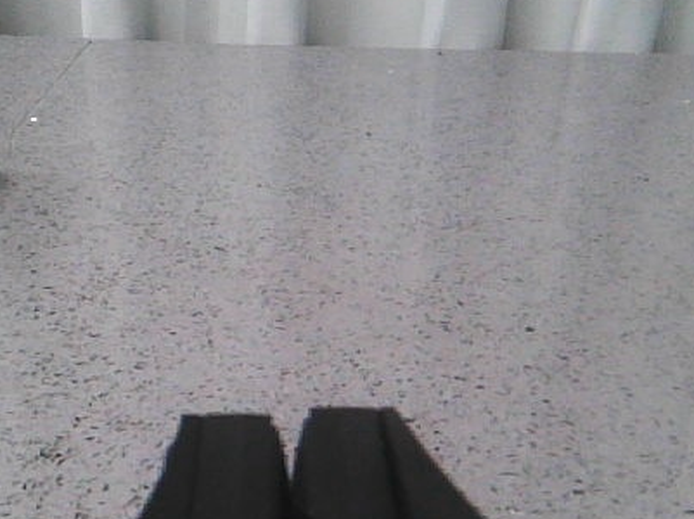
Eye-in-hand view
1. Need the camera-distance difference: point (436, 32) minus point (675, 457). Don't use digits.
forty-four centimetres
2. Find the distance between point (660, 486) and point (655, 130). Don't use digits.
thirty-three centimetres
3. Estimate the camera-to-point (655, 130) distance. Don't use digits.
fifty-three centimetres
